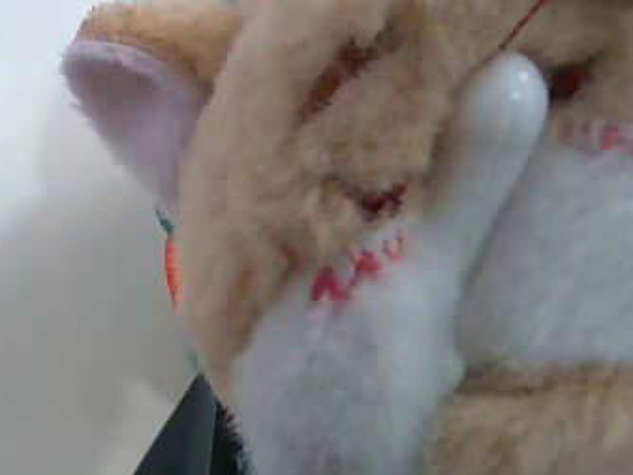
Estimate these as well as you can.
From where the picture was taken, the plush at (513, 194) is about 5.8 centimeters away.
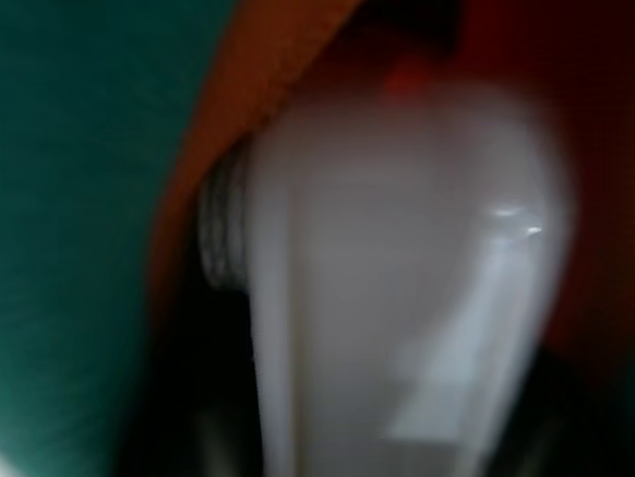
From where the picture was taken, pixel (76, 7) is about 3.4 centimeters away.
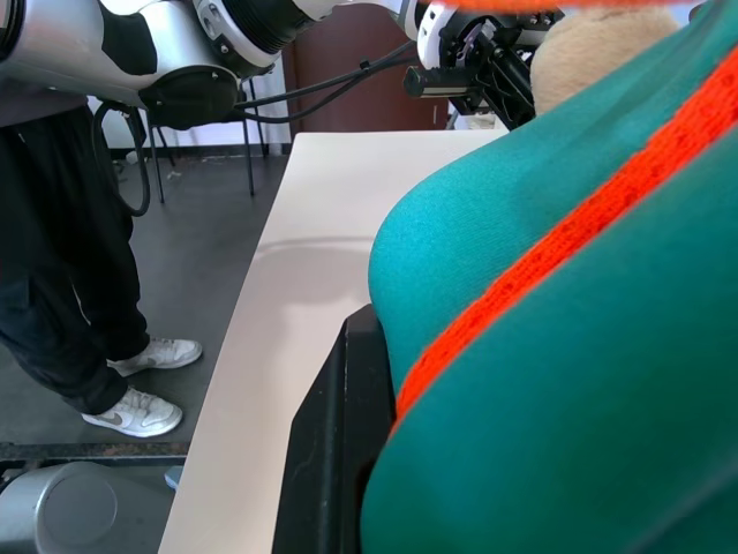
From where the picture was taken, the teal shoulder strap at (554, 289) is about 5.3 centimeters away.
